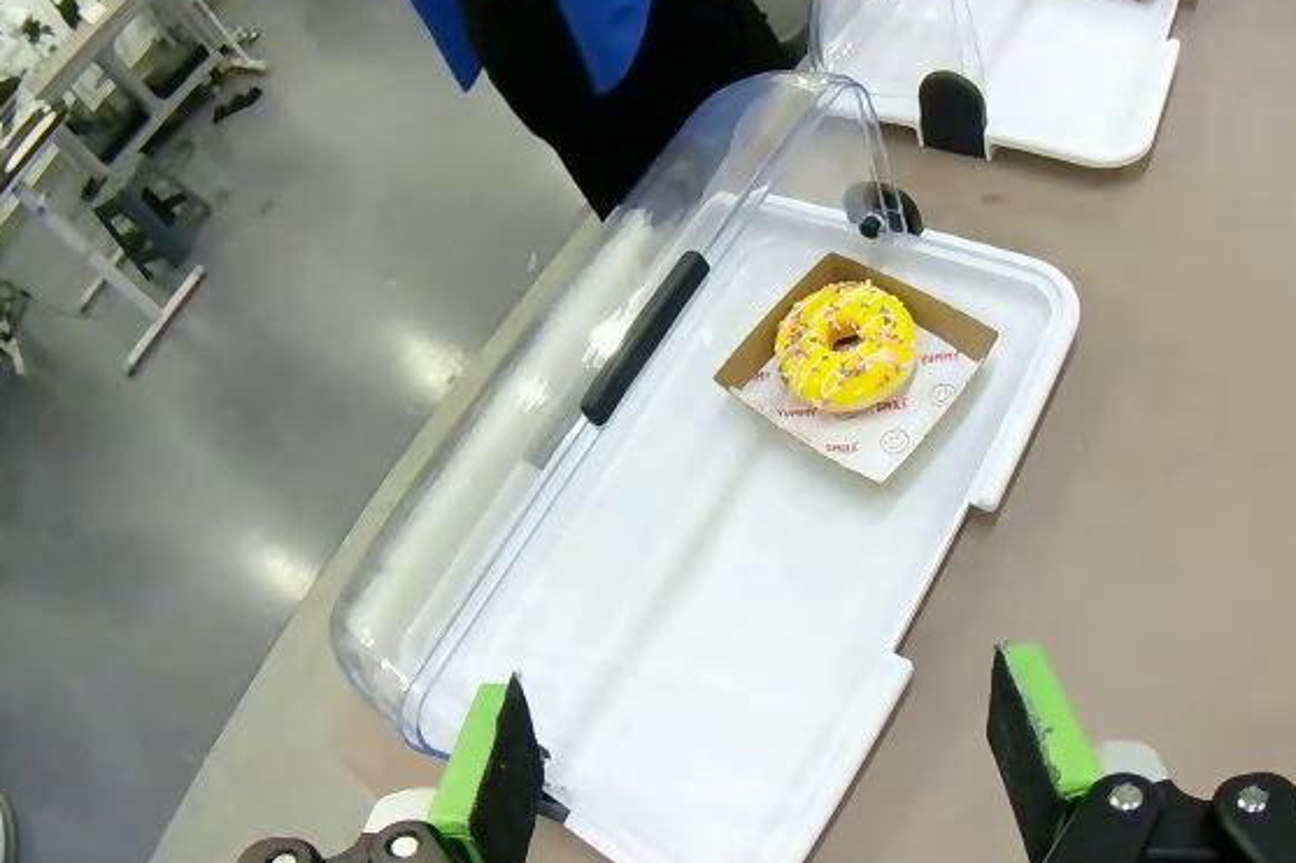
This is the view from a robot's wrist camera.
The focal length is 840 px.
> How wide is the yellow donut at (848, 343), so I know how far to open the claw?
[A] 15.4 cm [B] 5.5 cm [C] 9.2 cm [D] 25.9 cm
[C] 9.2 cm
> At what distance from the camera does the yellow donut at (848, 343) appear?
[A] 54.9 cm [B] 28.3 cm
[A] 54.9 cm
